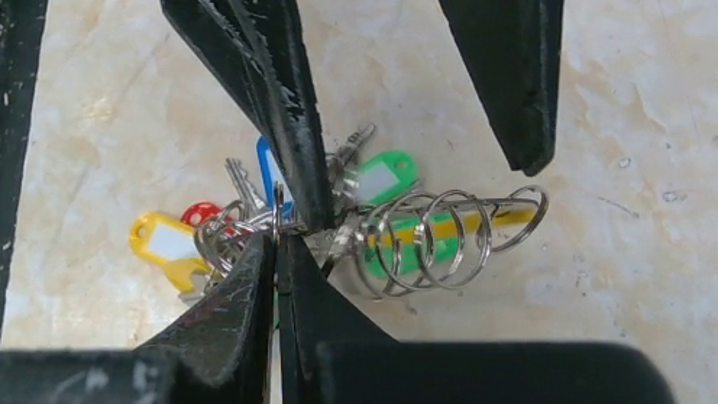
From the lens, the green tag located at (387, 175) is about 26 cm away.
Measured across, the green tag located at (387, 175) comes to 3 cm.
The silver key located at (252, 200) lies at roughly 26 cm from the camera.
